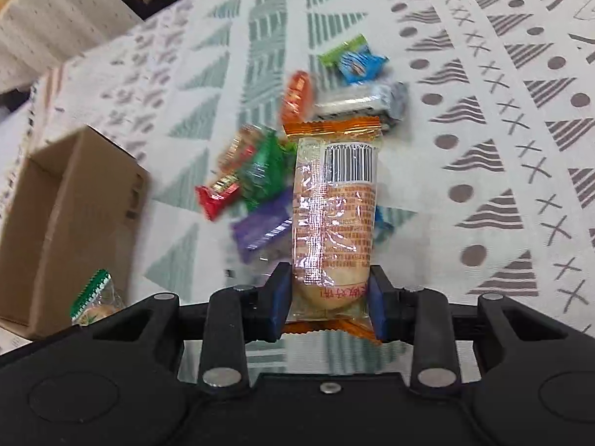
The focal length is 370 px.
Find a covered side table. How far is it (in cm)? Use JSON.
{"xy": [40, 23], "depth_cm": 66.7}
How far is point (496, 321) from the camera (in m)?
0.075
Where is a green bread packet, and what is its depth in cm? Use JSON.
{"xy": [92, 302], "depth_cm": 17.8}
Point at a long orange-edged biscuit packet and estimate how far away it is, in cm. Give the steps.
Pixel: (335, 214)
Edge pixels: (292, 221), (373, 219)
Size in pixels = sqrt((373 - 292)**2 + (221 - 219)**2) = 81 px
True size ~ 3.1 cm
Depth = focal length * true size / size in pixels = 370 * 3.1 / 81 = 14.2 cm
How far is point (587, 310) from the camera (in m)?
0.176
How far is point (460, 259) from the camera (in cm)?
22.4
